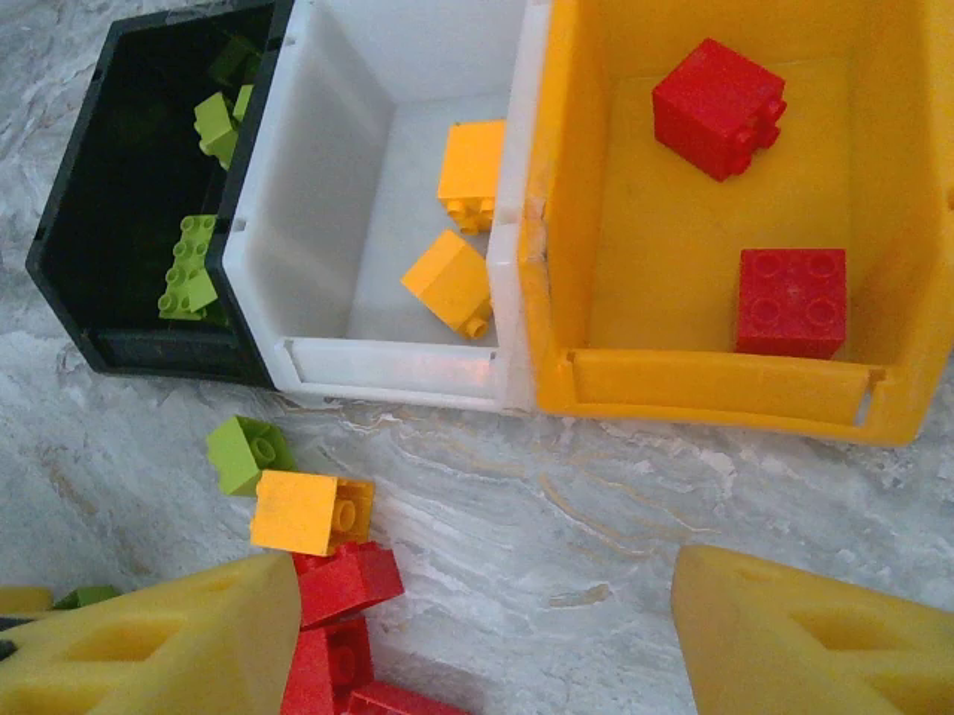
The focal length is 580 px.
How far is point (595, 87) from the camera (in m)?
0.238
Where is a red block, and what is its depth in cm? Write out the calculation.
Position in the image: (720, 105)
Opposite edges: (669, 74), (771, 144)
Span in the image = √((771 − 669)² + (144 − 74)²) = 124 px
Real span ≈ 5.1 cm
Depth = focal length × real span / span in the image = 580 × 5.1 / 124 = 23.9 cm
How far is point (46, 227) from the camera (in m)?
0.274
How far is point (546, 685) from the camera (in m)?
0.220
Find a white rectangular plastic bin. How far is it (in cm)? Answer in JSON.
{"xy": [339, 212], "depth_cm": 28.2}
